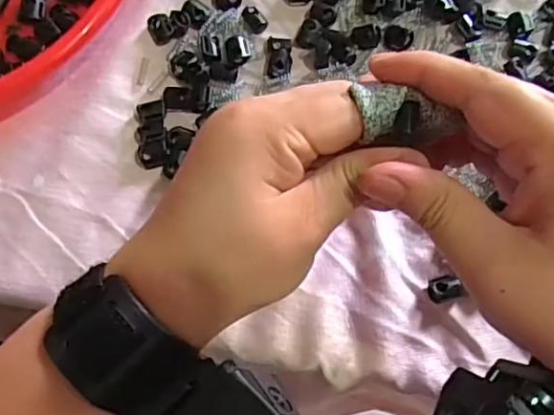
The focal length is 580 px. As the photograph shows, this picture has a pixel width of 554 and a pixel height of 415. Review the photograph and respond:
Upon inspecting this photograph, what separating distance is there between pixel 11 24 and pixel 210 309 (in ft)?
0.73

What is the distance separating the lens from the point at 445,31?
1.068 feet

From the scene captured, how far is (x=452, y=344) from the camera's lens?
0.28m

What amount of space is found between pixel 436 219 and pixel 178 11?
0.651 ft

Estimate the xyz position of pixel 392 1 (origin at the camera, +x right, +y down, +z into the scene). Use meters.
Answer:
(0.065, -0.115, 0.324)

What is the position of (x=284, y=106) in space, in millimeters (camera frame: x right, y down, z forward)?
(3, -38, 217)

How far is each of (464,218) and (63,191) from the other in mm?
204

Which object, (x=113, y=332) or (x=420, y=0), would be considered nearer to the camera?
(x=113, y=332)

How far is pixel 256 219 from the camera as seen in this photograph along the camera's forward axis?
0.665ft

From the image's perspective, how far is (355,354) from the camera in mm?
279

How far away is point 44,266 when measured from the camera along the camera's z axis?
292 mm

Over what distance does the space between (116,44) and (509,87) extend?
8.57 inches

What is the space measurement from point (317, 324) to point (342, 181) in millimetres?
92

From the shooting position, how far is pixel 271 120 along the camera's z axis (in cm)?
21.2

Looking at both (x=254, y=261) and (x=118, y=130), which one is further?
(x=118, y=130)

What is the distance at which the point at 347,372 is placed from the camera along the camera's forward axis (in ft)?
0.92

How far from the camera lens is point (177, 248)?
0.20 meters

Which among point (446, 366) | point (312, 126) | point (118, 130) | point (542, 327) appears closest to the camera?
point (542, 327)

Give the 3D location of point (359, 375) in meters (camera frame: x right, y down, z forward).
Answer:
(0.039, 0.081, 0.278)

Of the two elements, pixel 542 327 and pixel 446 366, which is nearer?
pixel 542 327

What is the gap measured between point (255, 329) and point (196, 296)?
3.36 inches

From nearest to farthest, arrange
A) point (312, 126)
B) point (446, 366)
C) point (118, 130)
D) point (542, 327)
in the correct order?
point (542, 327), point (312, 126), point (446, 366), point (118, 130)

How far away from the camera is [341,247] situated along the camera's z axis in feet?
0.96
